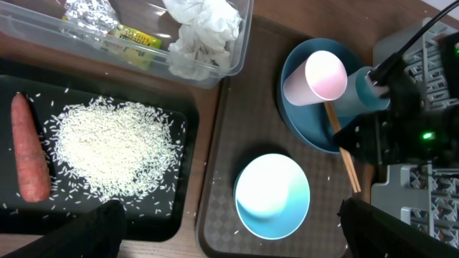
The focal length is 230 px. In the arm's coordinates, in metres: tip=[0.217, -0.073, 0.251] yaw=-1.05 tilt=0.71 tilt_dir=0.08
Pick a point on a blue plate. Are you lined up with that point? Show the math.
Blue plate: pixel (305, 118)
Spot straight below the gripper: (169, 181)
Error right in the image ≈ 0.231 m
Error up in the image ≈ 0.109 m
Image right, in the arm's axes = (cos(yaw), sin(yaw)) = (cos(-1.05), sin(-1.05)) = (0.498, -0.867)
Image up, in the arm's axes = (-sin(yaw), cos(yaw)) = (0.867, 0.498)
Move = error right * image right + error up * image up = 0.231 * (0.498, -0.867) + 0.109 * (0.867, 0.498) = (0.210, -0.146) m
Goal = tip + move = (0.217, -0.073) + (0.210, -0.146) = (0.427, -0.219) m
Length of the move = sqrt(0.210^2 + (-0.146)^2) = 0.256 m
Lined up (within 0.02 m)? 0.256 >= 0.02, so no
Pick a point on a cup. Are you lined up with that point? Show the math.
Cup: pixel (314, 85)
Spot straight below the gripper: (169, 181)
Error right in the image ≈ 0.206 m
Error up in the image ≈ 0.147 m
Image right, in the arm's axes = (cos(yaw), sin(yaw)) = (cos(-1.05), sin(-1.05)) = (0.498, -0.867)
Image up, in the arm's axes = (-sin(yaw), cos(yaw)) = (0.867, 0.498)
Move = error right * image right + error up * image up = 0.206 * (0.498, -0.867) + 0.147 * (0.867, 0.498) = (0.230, -0.105) m
Goal = tip + move = (0.217, -0.073) + (0.230, -0.105) = (0.447, -0.178) m
Length of the move = sqrt(0.230^2 + (-0.105)^2) = 0.253 m
Lined up (within 0.02 m)? 0.253 >= 0.02, so no
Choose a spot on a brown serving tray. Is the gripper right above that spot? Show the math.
Brown serving tray: pixel (252, 135)
Spot straight below the gripper: (169, 181)
Error right in the image ≈ 0.130 m
Error up in the image ≈ 0.074 m
Image right, in the arm's axes = (cos(yaw), sin(yaw)) = (cos(-1.05), sin(-1.05)) = (0.498, -0.867)
Image up, in the arm's axes = (-sin(yaw), cos(yaw)) = (0.867, 0.498)
Move = error right * image right + error up * image up = 0.130 * (0.498, -0.867) + 0.074 * (0.867, 0.498) = (0.129, -0.076) m
Goal = tip + move = (0.217, -0.073) + (0.129, -0.076) = (0.346, -0.149) m
Length of the move = sqrt(0.129^2 + (-0.076)^2) = 0.150 m
Lined up (within 0.02 m)? 0.150 >= 0.02, so no
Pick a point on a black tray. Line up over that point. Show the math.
Black tray: pixel (29, 79)
Spot straight below the gripper: (169, 181)
Error right in the image ≈ -0.183 m
Error up in the image ≈ 0.128 m
Image right, in the arm's axes = (cos(yaw), sin(yaw)) = (cos(-1.05), sin(-1.05)) = (0.498, -0.867)
Image up, in the arm's axes = (-sin(yaw), cos(yaw)) = (0.867, 0.498)
Move = error right * image right + error up * image up = -0.183 * (0.498, -0.867) + 0.128 * (0.867, 0.498) = (0.020, 0.222) m
Goal = tip + move = (0.217, -0.073) + (0.020, 0.222) = (0.237, 0.149) m
Length of the move = sqrt(0.020^2 + 0.222^2) = 0.223 m
Lined up already (within 0.02 m)? 0.223 >= 0.02, so no
